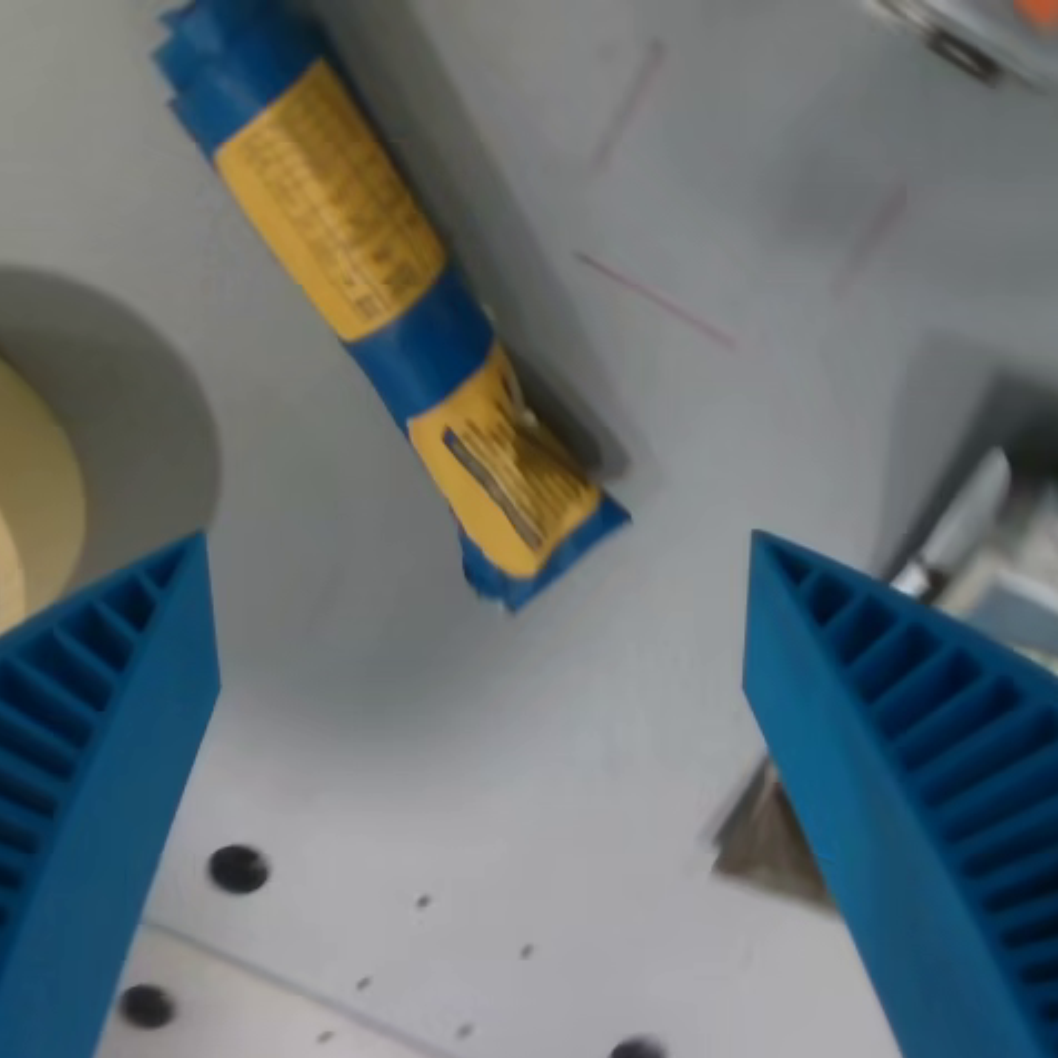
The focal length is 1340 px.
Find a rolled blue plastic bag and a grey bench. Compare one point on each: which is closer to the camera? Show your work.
Rolled blue plastic bag: pixel (387, 290), depth ≈ 28.9 cm
Grey bench: pixel (505, 712), depth ≈ 37.2 cm
Compare the depths: 28.9 < 37.2
Closer to the camera: rolled blue plastic bag
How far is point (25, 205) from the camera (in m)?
0.316
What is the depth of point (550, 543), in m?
0.319
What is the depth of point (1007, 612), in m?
0.329
